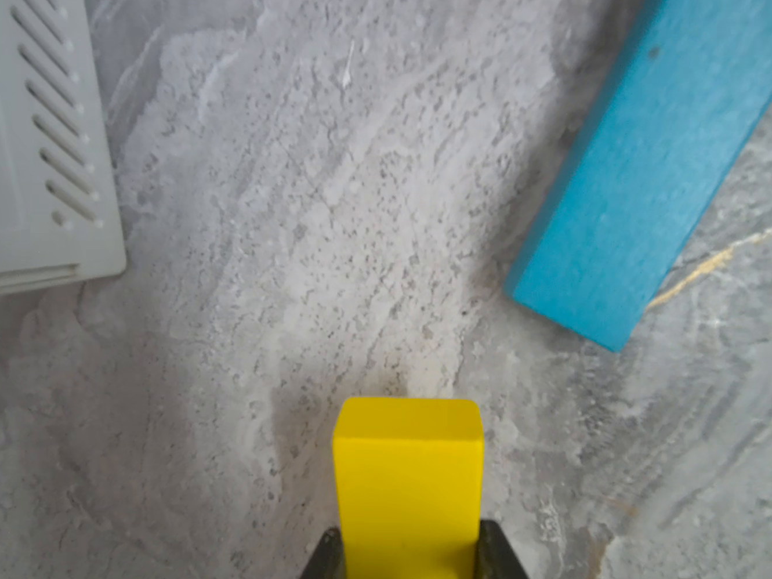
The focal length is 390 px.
the yellow block at <410, 447> from fingertips, gripper axes - 0 mm to the left; 33 mm up; 6 mm back.
lateral correction for the teal rectangular block at <719, 36> - Right.
fingers to the teal rectangular block at <719, 36> forward along the gripper's pointing direction - 31 mm.
